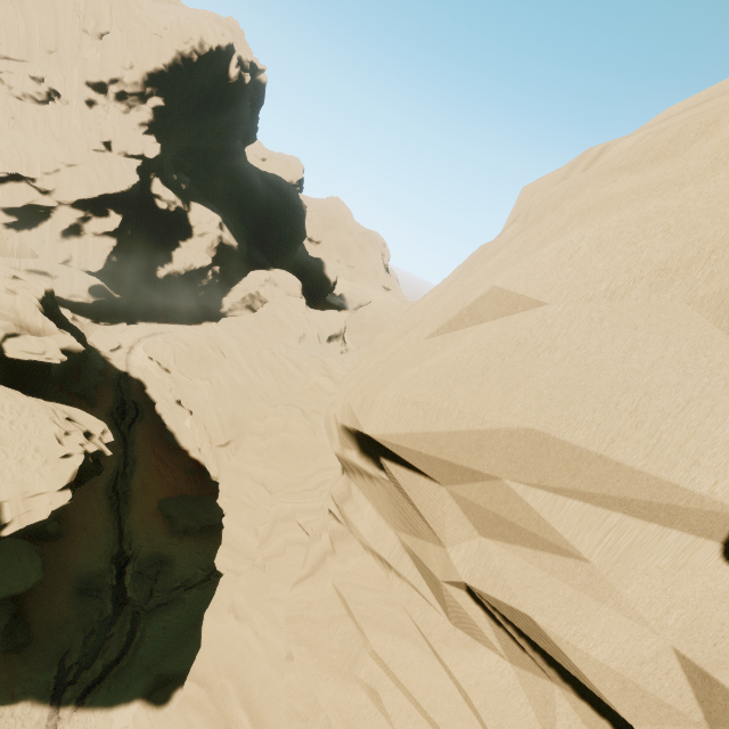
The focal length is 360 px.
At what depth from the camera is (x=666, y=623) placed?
8.04 ft

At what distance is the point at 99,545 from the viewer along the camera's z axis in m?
30.5

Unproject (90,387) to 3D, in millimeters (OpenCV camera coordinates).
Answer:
(-29334, 2500, 39031)

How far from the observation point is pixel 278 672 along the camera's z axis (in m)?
10.4

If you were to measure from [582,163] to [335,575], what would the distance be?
295 inches

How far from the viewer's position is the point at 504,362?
340cm

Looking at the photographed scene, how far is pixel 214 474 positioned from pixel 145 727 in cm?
1813

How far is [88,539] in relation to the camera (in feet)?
99.4

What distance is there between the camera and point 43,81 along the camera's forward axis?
1996 inches

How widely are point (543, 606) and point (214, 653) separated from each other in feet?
40.2

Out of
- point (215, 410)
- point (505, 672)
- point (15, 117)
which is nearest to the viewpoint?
point (505, 672)

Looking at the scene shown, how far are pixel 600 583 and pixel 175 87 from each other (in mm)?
72071

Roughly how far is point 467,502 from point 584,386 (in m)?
1.75

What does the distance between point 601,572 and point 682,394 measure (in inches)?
58.1

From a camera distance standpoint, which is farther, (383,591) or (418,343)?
(383,591)

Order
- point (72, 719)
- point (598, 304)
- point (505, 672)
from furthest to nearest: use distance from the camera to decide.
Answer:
point (72, 719), point (505, 672), point (598, 304)

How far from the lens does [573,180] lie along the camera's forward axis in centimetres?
400

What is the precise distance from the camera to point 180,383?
137ft

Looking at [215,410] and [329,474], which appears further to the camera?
[215,410]

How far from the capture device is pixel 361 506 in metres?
6.47

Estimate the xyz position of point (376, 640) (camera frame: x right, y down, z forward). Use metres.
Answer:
(0.17, 3.89, 5.13)

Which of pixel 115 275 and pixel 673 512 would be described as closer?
pixel 673 512

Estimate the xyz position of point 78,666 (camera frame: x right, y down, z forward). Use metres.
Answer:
(-18.70, 19.74, 23.80)
